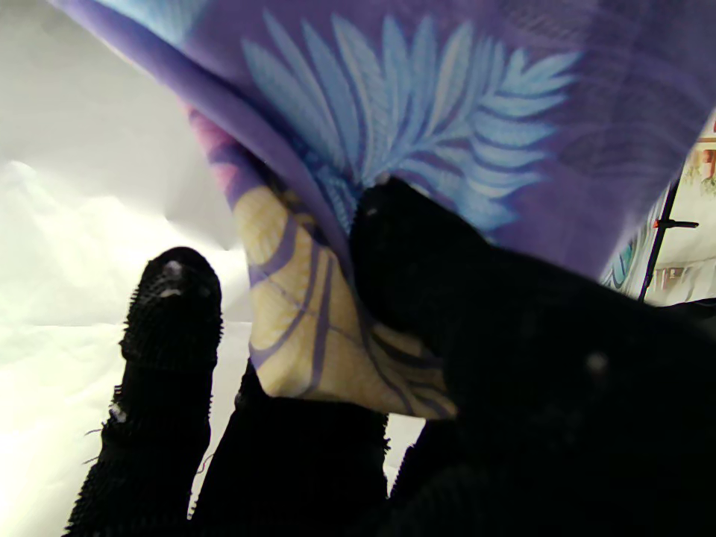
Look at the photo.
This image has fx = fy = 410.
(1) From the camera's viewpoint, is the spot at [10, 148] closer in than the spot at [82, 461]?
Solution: yes
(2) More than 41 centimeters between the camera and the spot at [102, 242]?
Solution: yes
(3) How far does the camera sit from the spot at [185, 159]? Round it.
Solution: 59 centimeters
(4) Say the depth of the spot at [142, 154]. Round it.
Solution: 54 centimeters
